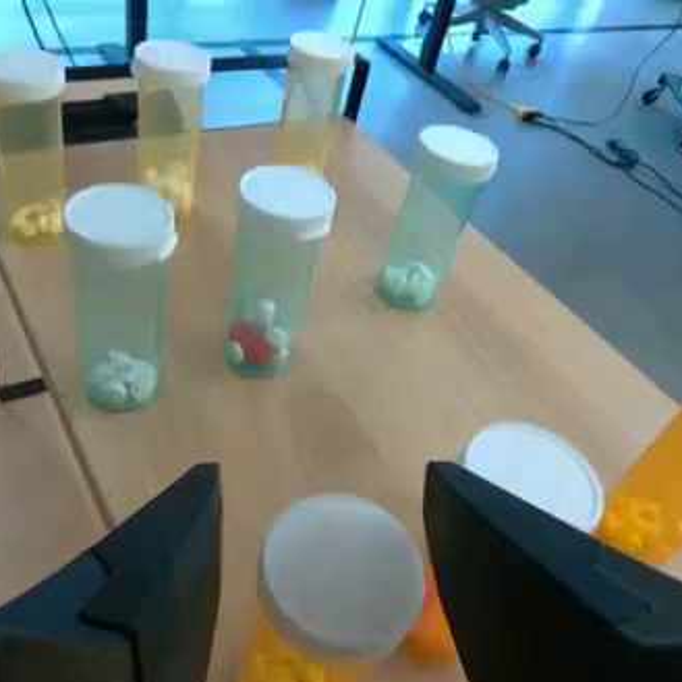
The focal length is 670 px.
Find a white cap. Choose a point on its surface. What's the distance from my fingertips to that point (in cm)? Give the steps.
Where the fingertips would meet: pixel (335, 487), depth ≈ 10.9 cm
White cap: pixel (343, 566), depth ≈ 10.5 cm
Ahead = object depth − fingertip depth = 10.5 − 10.9 = -0.4 cm
Right of the fingertips ≈ 0.1 cm
Down from the fingertips ≈ 1.2 cm
Total distance = √(ahead² + right² + down²) = √((-0.4)² + 0.1² + 1.2²) = 1.3 cm
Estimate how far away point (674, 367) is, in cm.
186.3
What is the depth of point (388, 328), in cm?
24.1
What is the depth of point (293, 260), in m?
0.185
